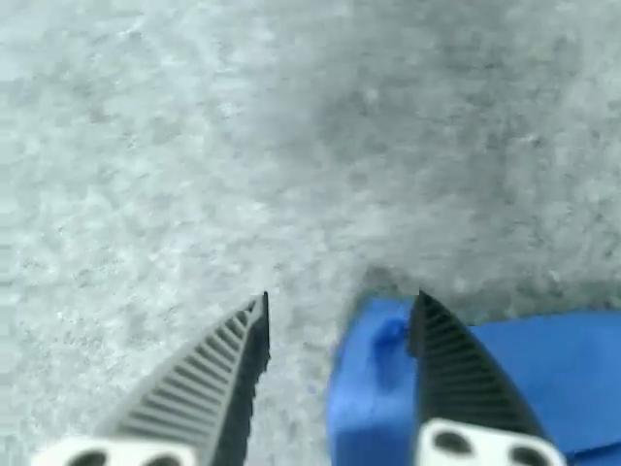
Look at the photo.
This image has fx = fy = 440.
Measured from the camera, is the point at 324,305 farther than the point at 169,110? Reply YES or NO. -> YES.
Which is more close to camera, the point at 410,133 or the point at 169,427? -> The point at 169,427 is in front.
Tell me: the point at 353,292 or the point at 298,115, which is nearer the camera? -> The nearer one is the point at 298,115.
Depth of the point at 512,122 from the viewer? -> Roughly 145mm from the viewpoint.
